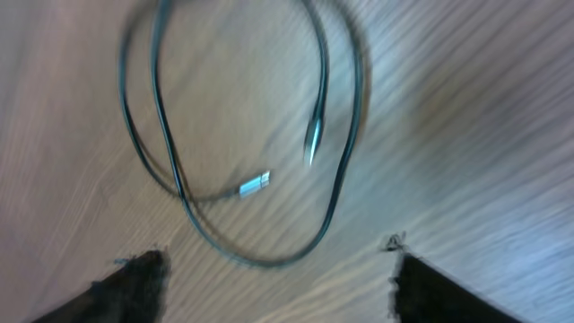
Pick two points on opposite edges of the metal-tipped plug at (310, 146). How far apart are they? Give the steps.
True size ≈ 3.7 cm
Endpoints: (307, 164), (317, 117)
Apparent size = √((317 − 307)² + (164 − 117)²) = 48 px
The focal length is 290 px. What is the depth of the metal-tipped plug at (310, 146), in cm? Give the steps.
Depth = focal length × true size / apparent size = 290 × 3.7 / 48 = 22.4 cm
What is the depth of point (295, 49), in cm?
20.8
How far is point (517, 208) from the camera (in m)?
0.185
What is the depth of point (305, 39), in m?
0.204
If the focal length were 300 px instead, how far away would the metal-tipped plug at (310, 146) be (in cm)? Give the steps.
Depth = focal length × true size / apparent size = 300 × 3.7 / 48 = 23.1 cm
